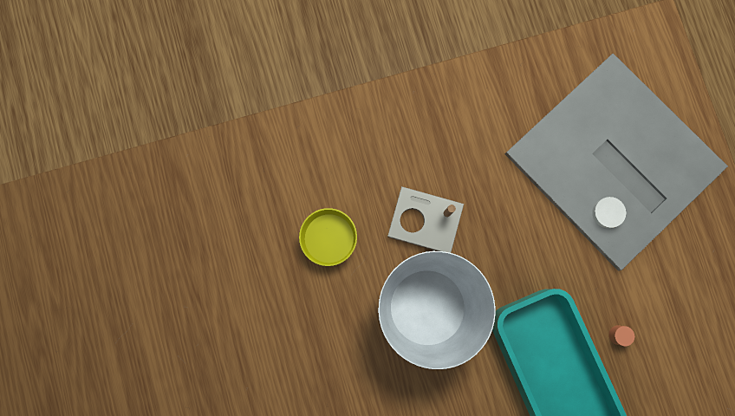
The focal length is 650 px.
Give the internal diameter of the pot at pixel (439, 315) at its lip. 122 millimeters
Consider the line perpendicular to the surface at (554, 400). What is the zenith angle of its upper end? 0 deg
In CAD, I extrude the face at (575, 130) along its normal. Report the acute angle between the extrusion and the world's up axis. 0 deg
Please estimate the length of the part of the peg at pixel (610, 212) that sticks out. 11 millimeters
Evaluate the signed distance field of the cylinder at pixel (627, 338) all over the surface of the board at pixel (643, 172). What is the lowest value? 67 millimeters
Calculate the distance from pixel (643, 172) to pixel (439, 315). 309 millimeters
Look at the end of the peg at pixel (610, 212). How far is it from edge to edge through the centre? 38 millimeters
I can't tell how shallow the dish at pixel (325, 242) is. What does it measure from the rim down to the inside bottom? 21 millimeters
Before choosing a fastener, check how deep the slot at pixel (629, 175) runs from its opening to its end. 6 millimeters
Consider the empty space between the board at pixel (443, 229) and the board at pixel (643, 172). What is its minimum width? 84 millimeters
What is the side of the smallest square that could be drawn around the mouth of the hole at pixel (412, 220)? 30 millimeters
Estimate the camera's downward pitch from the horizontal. 82 deg
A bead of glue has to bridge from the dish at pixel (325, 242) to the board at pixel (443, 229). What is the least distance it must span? 38 millimeters
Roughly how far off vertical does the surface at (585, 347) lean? 2 deg
